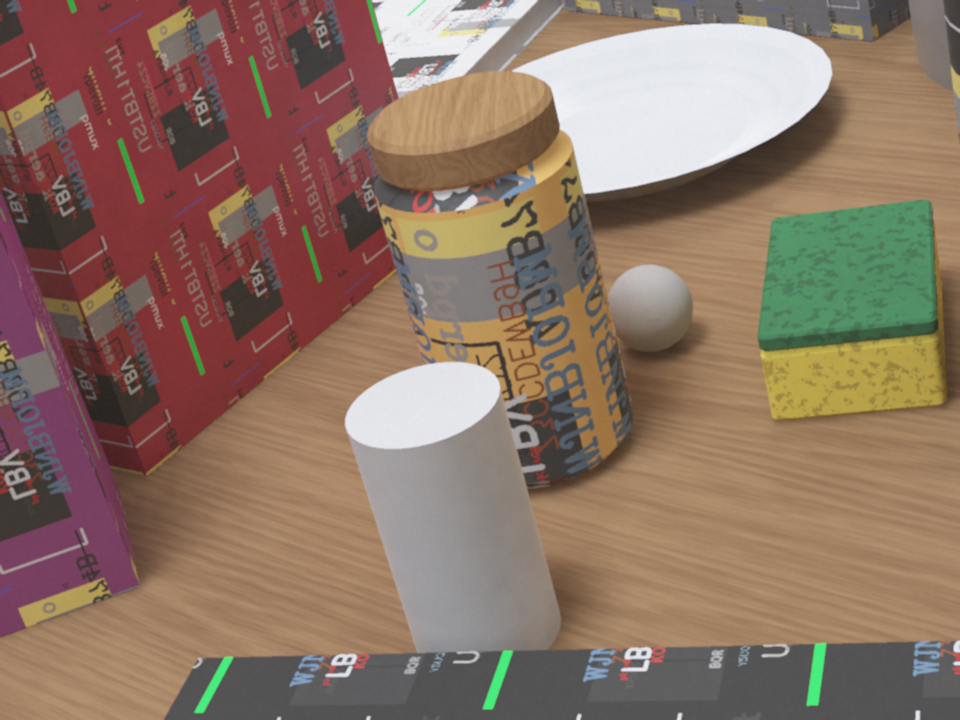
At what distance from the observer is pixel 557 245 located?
552mm

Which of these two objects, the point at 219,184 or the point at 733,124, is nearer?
the point at 219,184

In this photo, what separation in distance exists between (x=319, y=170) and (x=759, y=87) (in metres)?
0.22

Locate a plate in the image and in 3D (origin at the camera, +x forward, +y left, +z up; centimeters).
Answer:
(677, 101), at (84.2, -9.2, 12.1)

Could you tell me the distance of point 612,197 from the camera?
768mm

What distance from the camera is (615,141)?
81.8 centimetres

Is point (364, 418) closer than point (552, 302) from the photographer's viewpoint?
Yes

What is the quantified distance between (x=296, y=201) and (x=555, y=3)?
0.35 meters

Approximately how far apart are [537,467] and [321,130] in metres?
0.20

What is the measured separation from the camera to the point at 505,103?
0.55 m

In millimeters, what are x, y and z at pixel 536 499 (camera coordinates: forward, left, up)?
(586, -18, -45)

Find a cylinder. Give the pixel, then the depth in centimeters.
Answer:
(454, 510), 48.4 centimeters

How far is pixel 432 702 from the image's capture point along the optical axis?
485 mm

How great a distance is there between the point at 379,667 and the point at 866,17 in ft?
1.57

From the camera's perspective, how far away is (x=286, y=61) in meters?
0.69

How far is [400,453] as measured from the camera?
0.48 metres

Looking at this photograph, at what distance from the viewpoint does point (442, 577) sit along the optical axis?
1.624 feet

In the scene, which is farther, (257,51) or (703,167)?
(703,167)

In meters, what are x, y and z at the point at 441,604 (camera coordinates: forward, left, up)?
(0.500, 0.011, -0.068)
